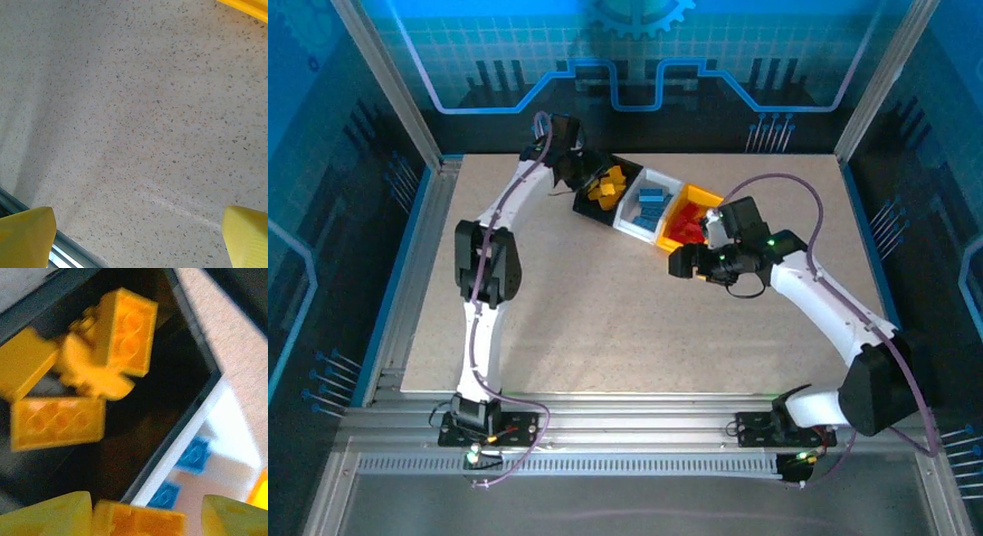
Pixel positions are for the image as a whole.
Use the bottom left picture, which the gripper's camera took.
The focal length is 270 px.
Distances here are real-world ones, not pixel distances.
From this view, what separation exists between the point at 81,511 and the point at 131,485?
0.081m

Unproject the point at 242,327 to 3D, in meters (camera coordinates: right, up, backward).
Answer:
(0.142, 0.097, -0.353)

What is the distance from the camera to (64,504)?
7.9cm

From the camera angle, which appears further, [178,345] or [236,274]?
[236,274]

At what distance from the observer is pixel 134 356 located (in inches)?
7.10

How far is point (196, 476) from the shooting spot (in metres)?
0.293

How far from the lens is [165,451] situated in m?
0.178

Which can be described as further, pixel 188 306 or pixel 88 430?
pixel 88 430

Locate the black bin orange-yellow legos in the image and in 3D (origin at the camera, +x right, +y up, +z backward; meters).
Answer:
(58, 422), at (-0.051, -0.014, -0.185)

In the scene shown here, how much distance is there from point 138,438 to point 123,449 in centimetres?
1.4

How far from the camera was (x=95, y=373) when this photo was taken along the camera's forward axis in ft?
0.608

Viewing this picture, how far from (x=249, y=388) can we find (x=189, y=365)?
214 mm

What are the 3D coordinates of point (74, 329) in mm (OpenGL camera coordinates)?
(-41, 50, -192)

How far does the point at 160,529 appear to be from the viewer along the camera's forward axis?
0.090 metres

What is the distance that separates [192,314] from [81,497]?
0.457ft

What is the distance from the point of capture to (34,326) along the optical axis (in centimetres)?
19.0

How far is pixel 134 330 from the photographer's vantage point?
178 millimetres

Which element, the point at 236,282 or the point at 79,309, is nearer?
the point at 79,309
